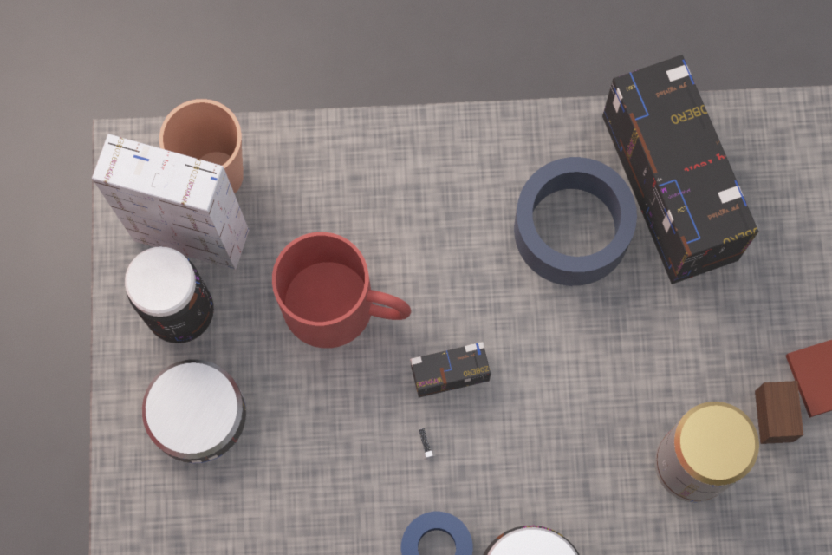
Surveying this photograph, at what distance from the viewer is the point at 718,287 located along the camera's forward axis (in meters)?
1.38

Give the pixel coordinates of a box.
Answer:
(678, 169)

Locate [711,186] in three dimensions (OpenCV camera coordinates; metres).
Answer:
(0.245, -0.076, 1.310)

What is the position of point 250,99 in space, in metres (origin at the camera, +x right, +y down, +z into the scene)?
(-0.229, -0.247, 2.190)

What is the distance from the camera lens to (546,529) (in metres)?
1.26

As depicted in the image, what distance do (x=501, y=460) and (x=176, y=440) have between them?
275 mm

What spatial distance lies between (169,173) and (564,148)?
378 millimetres

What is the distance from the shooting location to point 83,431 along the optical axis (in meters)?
2.08

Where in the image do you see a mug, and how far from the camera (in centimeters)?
(328, 290), 138.3 centimeters

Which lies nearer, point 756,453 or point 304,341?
point 756,453

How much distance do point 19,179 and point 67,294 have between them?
180 millimetres

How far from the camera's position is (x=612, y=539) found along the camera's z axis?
1329 millimetres

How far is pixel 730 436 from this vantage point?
122.8 cm

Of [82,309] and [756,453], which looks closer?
[756,453]

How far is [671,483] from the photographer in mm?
1301

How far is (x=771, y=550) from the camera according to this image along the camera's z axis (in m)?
1.33

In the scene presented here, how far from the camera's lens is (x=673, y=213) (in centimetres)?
130.4

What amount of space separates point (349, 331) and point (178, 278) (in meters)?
0.16

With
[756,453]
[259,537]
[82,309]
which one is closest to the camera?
[756,453]
